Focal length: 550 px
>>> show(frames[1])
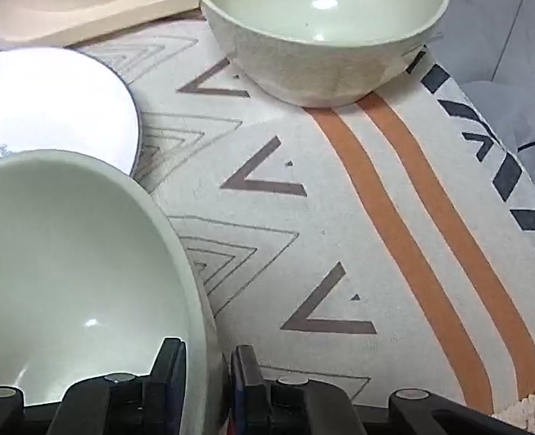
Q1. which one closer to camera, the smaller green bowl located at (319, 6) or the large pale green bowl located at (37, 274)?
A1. the large pale green bowl

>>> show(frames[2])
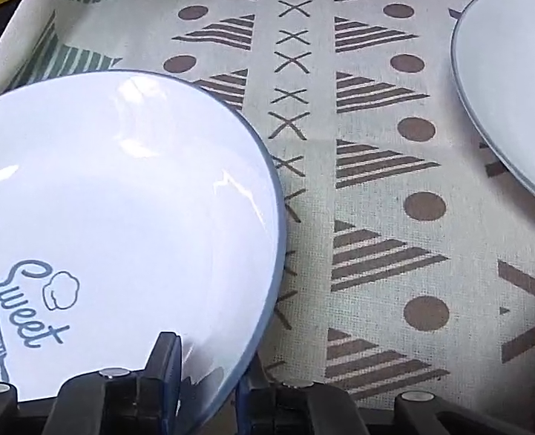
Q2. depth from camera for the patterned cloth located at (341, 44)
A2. 27.7 cm

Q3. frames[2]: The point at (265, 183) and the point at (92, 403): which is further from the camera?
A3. the point at (265, 183)

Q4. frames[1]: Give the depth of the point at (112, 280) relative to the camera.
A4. 16.8 cm

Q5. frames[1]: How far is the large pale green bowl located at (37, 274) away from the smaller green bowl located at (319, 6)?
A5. 26.3 cm

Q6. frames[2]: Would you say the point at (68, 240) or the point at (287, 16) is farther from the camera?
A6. the point at (287, 16)

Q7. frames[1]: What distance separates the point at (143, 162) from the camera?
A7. 29.4 cm

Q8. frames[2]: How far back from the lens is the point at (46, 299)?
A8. 18.2 cm

